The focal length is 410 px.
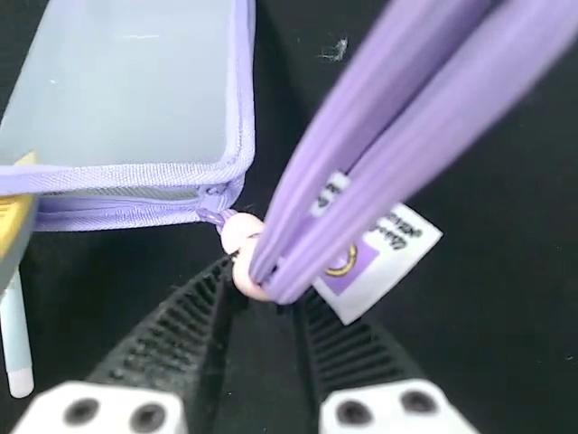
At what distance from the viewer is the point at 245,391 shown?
23.8 cm

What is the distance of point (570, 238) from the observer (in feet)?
0.86

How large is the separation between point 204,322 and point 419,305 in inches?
7.34

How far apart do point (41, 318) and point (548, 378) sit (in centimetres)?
30.4

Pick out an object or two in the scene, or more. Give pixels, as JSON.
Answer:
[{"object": "purple strap", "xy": [406, 100]}]

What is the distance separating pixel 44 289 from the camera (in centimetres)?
24.9

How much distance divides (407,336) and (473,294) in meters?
0.05

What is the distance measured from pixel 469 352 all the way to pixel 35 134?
0.29 m

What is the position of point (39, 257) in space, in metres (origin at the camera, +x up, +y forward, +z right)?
(-0.027, 0.254, -0.151)

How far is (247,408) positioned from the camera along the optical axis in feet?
0.78

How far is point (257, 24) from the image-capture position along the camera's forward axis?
0.29m

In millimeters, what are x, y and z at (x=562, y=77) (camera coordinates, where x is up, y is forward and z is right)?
(96, 289, 196)

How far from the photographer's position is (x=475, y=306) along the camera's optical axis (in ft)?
0.83

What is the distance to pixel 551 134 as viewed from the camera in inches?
10.97

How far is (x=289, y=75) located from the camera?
0.935ft
